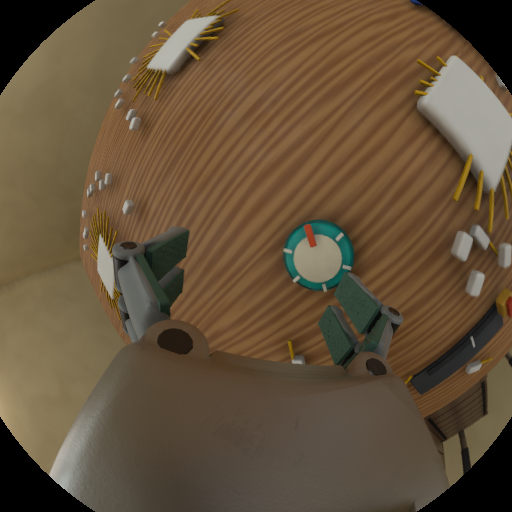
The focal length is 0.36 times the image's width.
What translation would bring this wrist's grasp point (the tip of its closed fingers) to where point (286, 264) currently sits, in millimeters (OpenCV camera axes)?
(26, -11, 49)

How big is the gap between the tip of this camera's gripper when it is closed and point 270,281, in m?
0.08

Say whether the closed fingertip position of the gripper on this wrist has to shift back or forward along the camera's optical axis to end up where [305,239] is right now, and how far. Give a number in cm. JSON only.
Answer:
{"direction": "forward", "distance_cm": 2.8}

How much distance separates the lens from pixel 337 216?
0.16m

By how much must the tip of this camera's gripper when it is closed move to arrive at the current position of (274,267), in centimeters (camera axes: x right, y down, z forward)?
(1.7, -0.7, 7.7)

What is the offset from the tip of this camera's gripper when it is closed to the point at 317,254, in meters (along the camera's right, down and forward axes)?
(0.050, -0.021, 0.025)

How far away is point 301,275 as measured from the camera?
16.5 centimetres

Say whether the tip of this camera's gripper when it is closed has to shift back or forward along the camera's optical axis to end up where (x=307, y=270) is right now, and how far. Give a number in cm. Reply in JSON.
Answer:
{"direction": "forward", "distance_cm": 3.3}

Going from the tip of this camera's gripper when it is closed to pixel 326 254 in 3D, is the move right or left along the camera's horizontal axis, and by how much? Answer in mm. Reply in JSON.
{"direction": "right", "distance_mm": 57}

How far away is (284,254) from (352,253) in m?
0.07

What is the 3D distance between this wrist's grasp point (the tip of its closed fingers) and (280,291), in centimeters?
8.7

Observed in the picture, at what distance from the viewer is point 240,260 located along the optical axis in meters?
0.22

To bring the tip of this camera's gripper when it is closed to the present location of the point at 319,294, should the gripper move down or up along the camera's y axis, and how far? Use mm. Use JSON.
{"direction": "down", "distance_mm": 23}

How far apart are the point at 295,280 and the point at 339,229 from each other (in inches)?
2.45

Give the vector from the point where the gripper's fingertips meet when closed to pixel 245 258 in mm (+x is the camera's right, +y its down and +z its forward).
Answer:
(-17, -17, 89)

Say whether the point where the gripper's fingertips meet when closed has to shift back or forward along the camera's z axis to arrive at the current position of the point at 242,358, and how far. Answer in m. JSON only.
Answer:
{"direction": "back", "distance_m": 0.087}

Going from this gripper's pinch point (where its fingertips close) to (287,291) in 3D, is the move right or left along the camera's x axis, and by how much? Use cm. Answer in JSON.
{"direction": "right", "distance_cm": 3.2}

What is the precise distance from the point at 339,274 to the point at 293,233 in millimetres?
57

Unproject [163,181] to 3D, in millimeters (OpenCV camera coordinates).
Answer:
(-147, -118, 246)

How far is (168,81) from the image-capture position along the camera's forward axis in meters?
0.20
